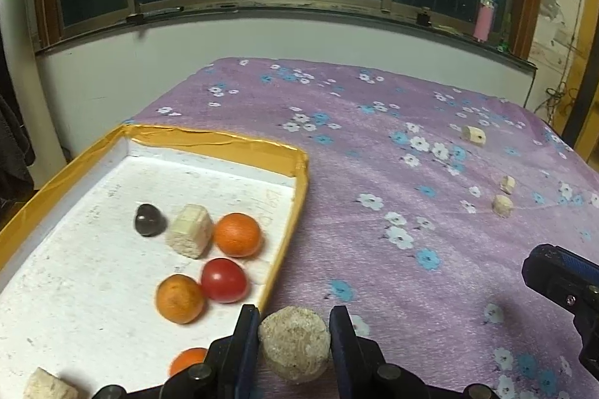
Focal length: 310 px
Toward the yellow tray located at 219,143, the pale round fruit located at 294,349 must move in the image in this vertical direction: up.
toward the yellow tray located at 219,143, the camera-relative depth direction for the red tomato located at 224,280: farther
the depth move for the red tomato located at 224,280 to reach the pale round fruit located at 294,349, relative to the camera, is closer
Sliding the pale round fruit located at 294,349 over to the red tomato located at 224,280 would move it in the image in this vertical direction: up.
